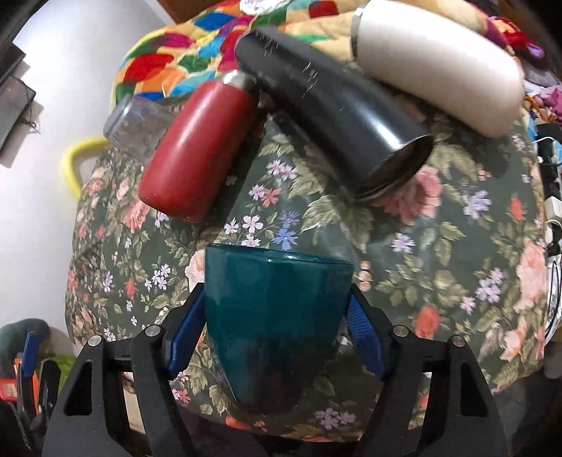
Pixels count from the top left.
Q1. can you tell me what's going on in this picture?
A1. a gripper is around a dark teal cup over a dark floral cloth, with red, black and white cylindrical items lying nearby.

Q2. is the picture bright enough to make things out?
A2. yes, it's well lit

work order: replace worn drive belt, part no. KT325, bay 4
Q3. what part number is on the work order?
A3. the part number is KT325.

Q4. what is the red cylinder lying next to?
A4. the red cylinder is lying next to a black cylindrical cup.

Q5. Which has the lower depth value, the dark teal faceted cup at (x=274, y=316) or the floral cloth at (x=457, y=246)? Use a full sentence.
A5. In this photo, of the dark teal faceted cup at (x=274, y=316) and the floral cloth at (x=457, y=246), the one closer to the camera is the dark teal faceted cup.

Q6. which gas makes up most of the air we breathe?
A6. nitrogen

